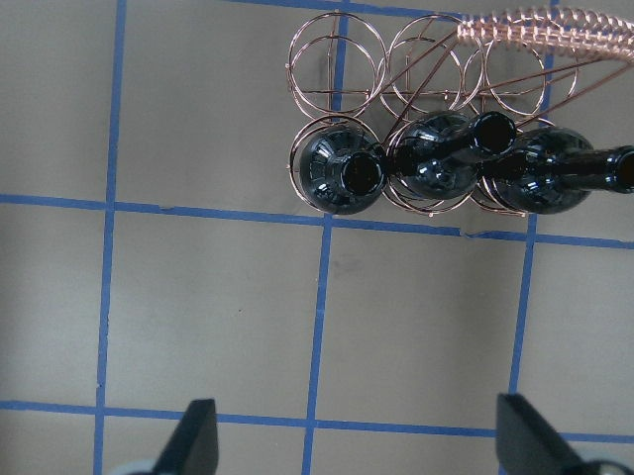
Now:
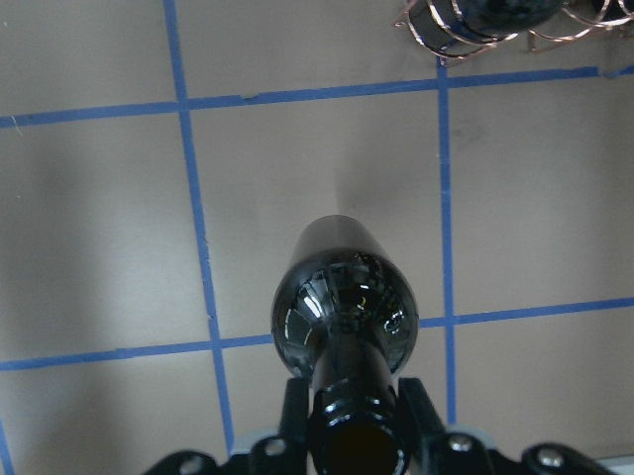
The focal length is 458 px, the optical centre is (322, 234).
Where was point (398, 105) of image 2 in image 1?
[288, 233]
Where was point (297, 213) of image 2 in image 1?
[190, 308]
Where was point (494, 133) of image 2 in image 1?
[366, 268]
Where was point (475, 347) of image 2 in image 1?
[330, 452]
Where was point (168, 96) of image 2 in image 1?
[100, 197]
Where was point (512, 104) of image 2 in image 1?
[384, 248]
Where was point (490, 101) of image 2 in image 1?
[366, 242]
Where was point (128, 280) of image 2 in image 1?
[34, 342]
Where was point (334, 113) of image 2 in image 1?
[234, 231]
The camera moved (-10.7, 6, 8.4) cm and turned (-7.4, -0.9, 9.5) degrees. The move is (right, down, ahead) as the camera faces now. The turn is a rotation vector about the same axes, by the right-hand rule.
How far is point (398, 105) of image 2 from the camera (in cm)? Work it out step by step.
Same point in image 1: (288, 233)
Lens distortion: small
Without the rotation = (288, 233) rotated by (7.4, 0.9, -9.5) degrees = (290, 179)
Parallax in x = 290 - 398 = -108 px
Pixels from centre = 290 - 322 = -32 px
Depth = (focal length × move right - pixels from centre × move ahead) / parallax = (458 × (-10.7) - (-32) × 8.4) / (-108) = (-4900.6 - (-268.8)) / (-108) = -4631.8 / (-108) = 42.9 cm
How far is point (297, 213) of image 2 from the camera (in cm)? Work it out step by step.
Same point in image 1: (190, 308)
Lens distortion: small
Without the rotation = (190, 308) rotated by (7.4, 0.9, -9.5) degrees = (209, 268)
Parallax in x = 209 - 297 = -88 px
Pixels from centre = 209 - 322 = -113 px
Depth = (focal length × move right - pixels from centre × move ahead) / parallax = (458 × (-10.7) - (-113) × 8.4) / (-88) = (-4900.6 - (-949.2)) / (-88) = -3951.4 / (-88) = 44.9 cm
